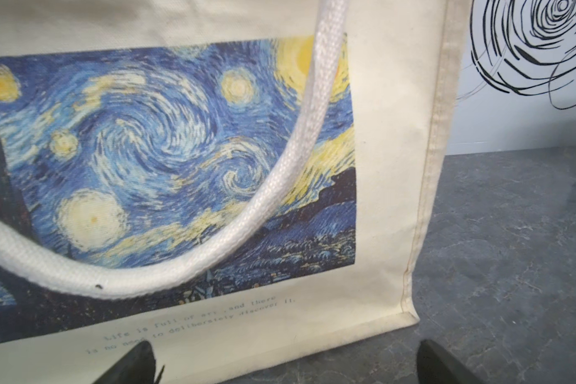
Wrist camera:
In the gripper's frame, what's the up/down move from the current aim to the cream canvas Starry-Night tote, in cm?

Go 5.6 centimeters up.

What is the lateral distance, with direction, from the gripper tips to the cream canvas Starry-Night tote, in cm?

Roughly 6.0 centimeters left for the cream canvas Starry-Night tote.

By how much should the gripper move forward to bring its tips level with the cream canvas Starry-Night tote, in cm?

8.4 centimeters more.

